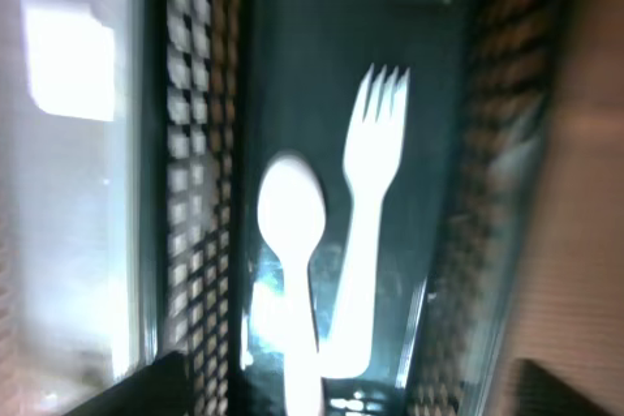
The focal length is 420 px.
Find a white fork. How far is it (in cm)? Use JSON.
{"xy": [377, 121], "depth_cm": 20.5}
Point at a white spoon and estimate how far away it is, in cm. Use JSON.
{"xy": [291, 200], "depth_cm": 21.4}
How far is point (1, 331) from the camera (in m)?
0.257
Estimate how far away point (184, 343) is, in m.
0.184
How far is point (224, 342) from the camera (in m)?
0.230
